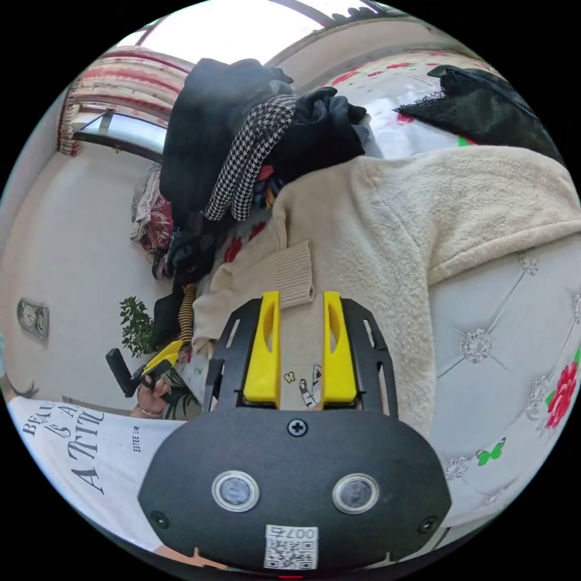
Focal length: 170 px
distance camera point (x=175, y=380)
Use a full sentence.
From the viewpoint of this photo, point (x=175, y=380) is 154.9 cm away.

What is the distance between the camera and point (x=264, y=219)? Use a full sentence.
The z-distance from the camera to point (x=264, y=219) is 60.1 cm.

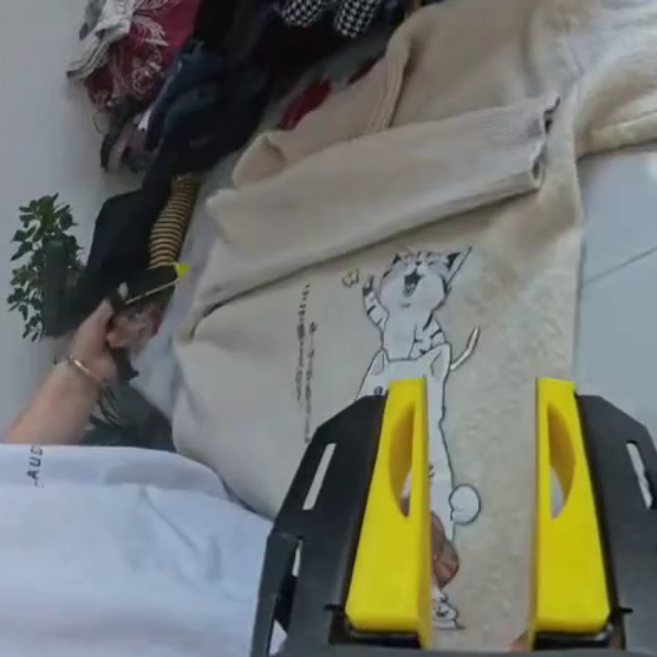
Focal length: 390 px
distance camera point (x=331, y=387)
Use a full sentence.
From the viewpoint of this photo, point (x=331, y=387) is 41.1 cm away.

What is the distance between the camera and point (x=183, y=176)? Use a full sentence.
The z-distance from the camera to point (x=183, y=176) is 126.0 cm.

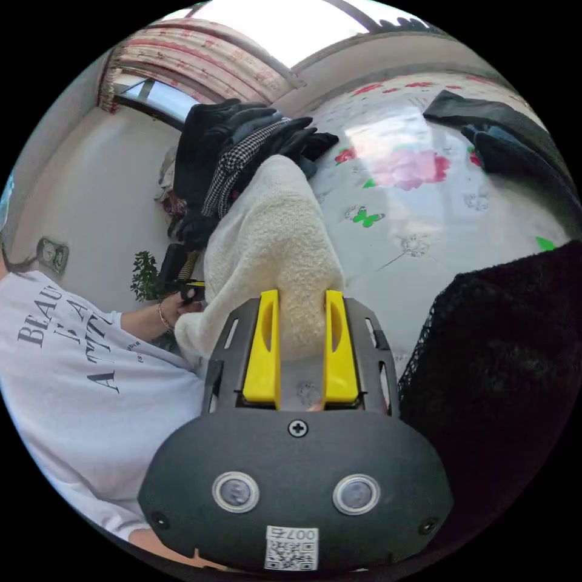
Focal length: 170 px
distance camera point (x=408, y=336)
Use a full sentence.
From the viewpoint of this photo, point (x=408, y=336) is 18.9 cm away.

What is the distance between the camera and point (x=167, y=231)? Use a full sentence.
The z-distance from the camera to point (x=167, y=231) is 173.4 cm.

